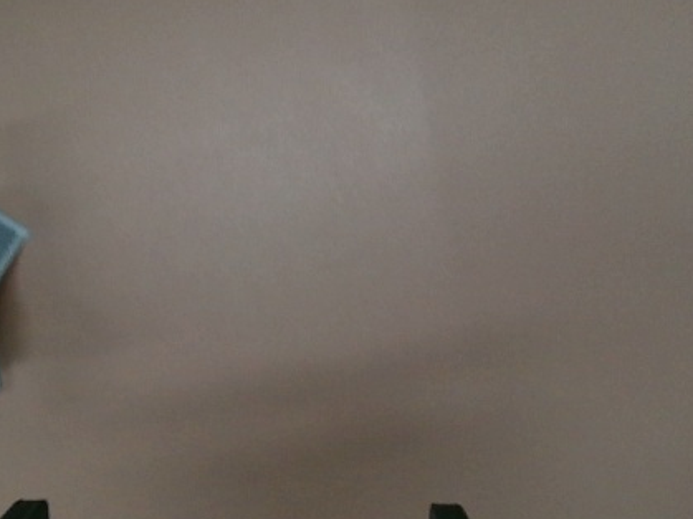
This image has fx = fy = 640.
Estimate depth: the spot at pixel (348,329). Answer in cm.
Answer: 55.5 centimeters
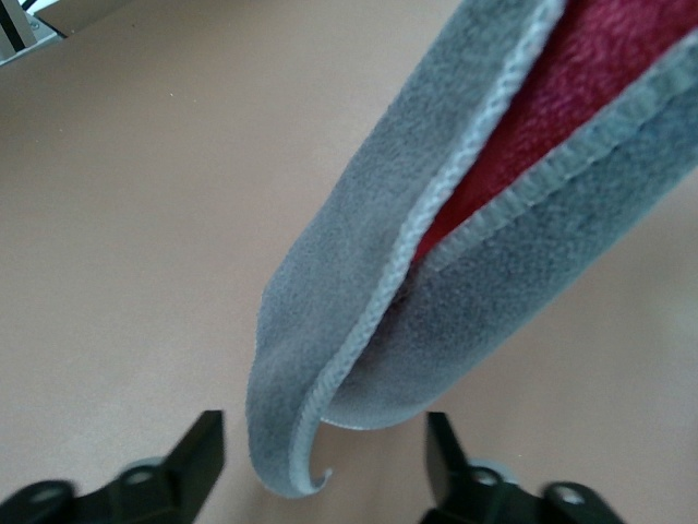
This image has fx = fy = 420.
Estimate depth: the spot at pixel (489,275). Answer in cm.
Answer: 9.6 centimeters
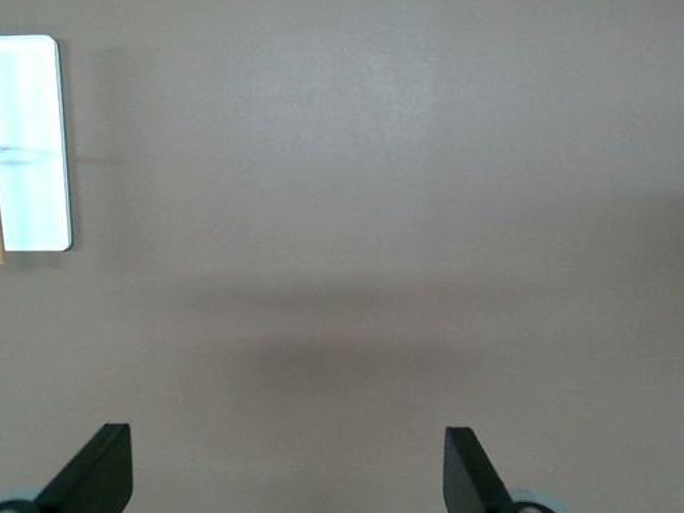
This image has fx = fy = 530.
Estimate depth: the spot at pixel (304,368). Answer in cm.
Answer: 62.6 centimeters
